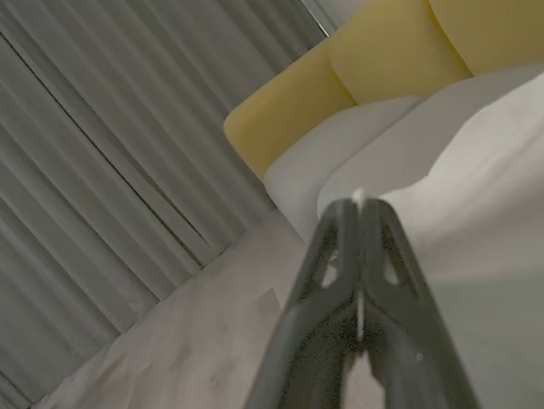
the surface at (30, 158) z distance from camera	338.2 centimetres
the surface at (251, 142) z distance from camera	264.5 centimetres
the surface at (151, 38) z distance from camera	335.1 centimetres
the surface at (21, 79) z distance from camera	331.5 centimetres
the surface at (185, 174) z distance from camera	347.3 centimetres
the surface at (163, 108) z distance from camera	341.1 centimetres
